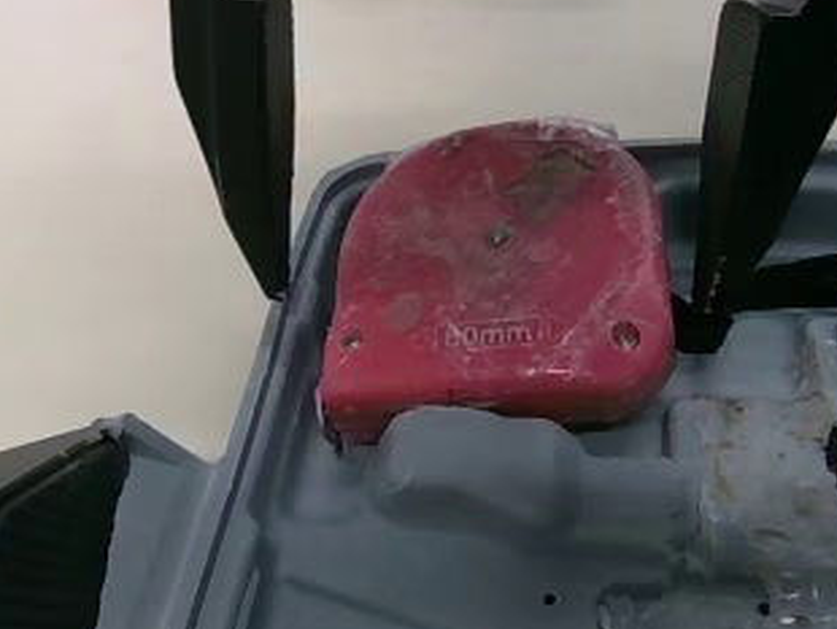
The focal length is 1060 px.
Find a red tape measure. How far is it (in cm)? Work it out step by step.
Position in the image: (492, 271)
Opposite edges: (335, 290), (668, 264)
Size in the image = √((668 − 335)² + (290 − 264)²) = 334 px
True size ≈ 5.8 cm
Depth = focal length × true size ÷ size in the image = 1060 × 5.8 ÷ 334 = 18.4 cm
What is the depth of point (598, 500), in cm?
16.2
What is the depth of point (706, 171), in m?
0.174
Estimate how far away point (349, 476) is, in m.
0.177
